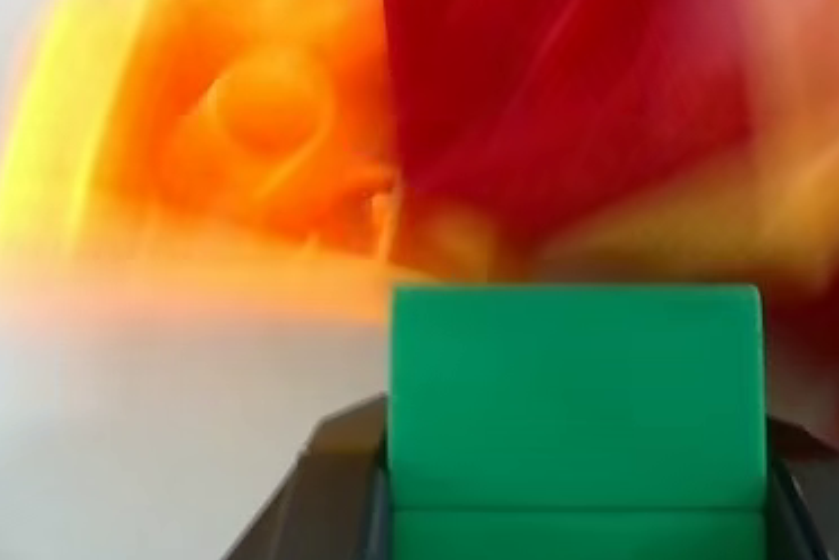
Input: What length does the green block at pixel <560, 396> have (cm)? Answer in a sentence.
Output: It measures roughly 3.3 centimeters.
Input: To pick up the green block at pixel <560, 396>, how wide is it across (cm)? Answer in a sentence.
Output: It measures about 2.0 centimeters.
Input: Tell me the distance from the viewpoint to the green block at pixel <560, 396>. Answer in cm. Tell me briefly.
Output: 7.8 centimeters, roughly.
